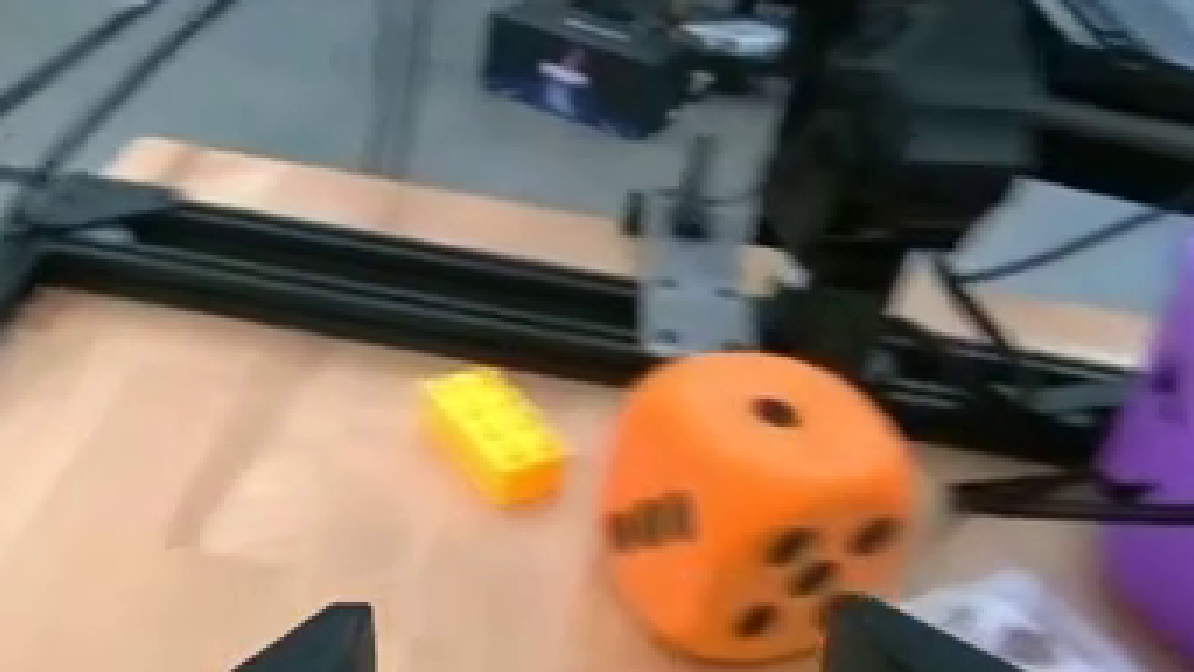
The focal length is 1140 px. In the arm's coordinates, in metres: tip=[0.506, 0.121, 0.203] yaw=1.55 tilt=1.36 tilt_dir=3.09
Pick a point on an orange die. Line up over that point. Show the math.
Orange die: at (758, 509)
Spot straight below the gripper: below the picture
Offset right in the picture: about 0.087 m
Offset up in the picture: about 0.199 m
Picture right, in the arm's axes = (cos(yaw), sin(yaw)) = (cos(1.55), sin(1.55)) = (0.021, 1.000)
Picture up, in the arm's axes = (-sin(yaw), cos(yaw)) = (-1.000, 0.021)
Move = offset right * picture right + offset up * picture up = 0.087 * (0.021, 1.000) + 0.199 * (-1.000, 0.021) = (-0.197, 0.091) m
Target = tip + move = (0.506, 0.121) + (-0.197, 0.091) = (0.309, 0.212) m
Length of the move = sqrt((-0.197)^2 + 0.091^2) = 0.217 m
Already lined up (within 0.02 m)? 0.217 >= 0.02, so no
